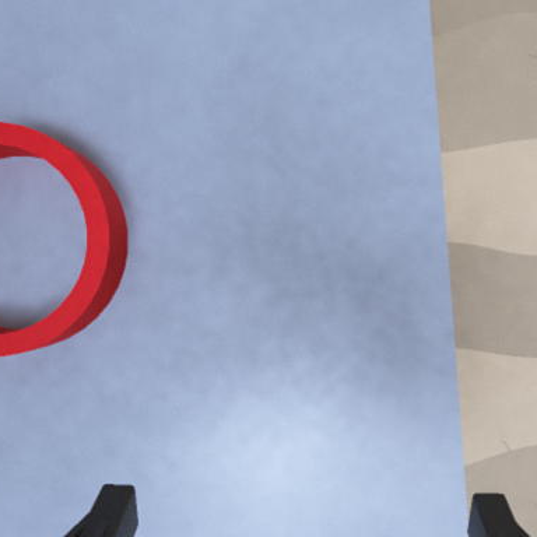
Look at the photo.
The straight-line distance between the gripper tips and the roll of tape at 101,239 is 150 millimeters.
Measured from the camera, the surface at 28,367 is 253 millimeters away.
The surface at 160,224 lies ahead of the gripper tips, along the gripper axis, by 149 millimeters.
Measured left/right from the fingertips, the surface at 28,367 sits 123 millimeters to the left.
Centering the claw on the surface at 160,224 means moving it 66 millimeters to the left and 19 millimeters up.
